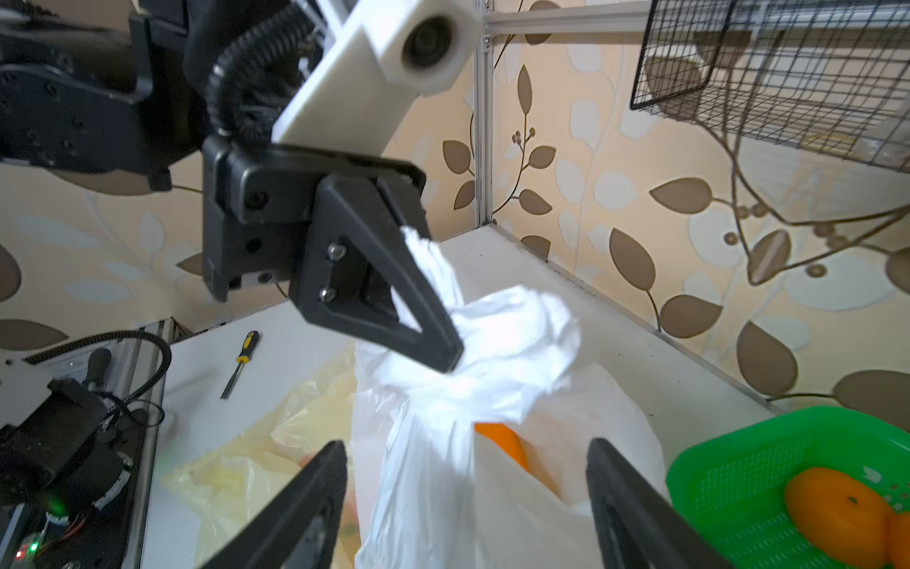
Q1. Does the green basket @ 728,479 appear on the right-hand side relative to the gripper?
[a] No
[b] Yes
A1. [b]

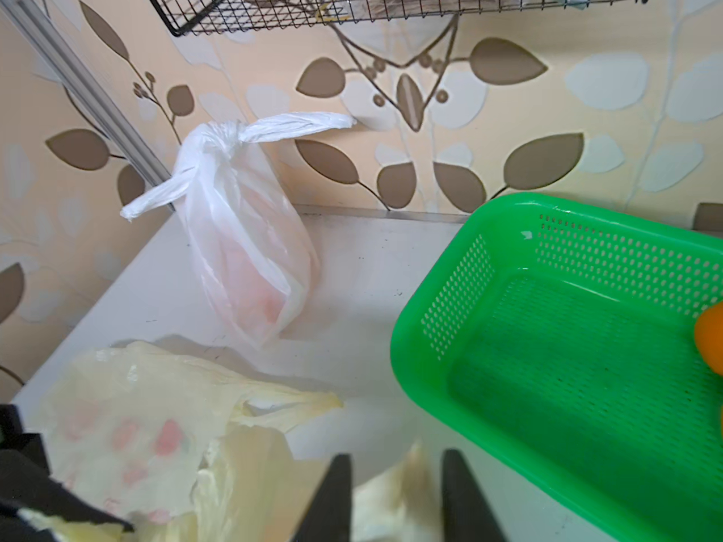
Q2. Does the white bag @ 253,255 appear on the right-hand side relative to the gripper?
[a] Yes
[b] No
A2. [b]

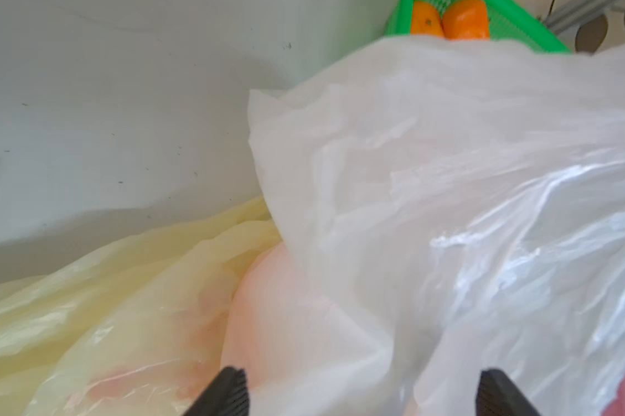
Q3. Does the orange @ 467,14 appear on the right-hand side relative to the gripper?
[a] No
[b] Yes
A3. [b]

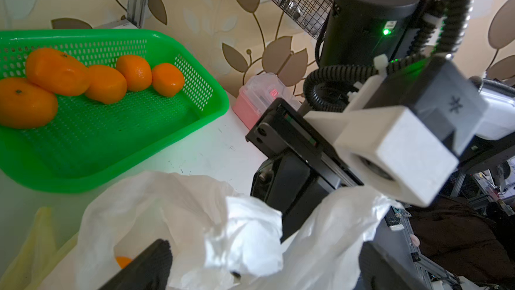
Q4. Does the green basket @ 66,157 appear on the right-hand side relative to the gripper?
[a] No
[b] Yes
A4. [a]

